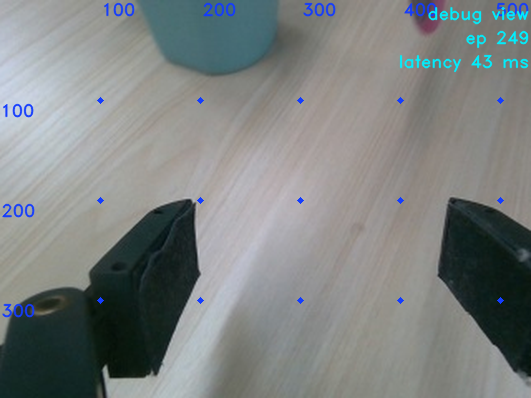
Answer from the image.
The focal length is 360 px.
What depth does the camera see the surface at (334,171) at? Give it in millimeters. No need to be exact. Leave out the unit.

170

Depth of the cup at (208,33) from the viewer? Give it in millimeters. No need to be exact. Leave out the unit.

178

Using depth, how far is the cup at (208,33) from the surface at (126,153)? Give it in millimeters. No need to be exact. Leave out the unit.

71

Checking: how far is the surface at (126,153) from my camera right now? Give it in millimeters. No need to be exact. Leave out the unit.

179

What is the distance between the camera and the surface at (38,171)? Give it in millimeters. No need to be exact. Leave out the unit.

176

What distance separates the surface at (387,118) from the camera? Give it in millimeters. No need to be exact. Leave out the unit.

185

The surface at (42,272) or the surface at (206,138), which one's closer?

surface at (42,272)

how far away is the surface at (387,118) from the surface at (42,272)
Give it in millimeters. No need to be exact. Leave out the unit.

175

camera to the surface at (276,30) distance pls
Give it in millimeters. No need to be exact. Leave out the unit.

214

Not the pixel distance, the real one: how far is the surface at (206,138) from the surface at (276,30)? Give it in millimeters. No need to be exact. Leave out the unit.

86

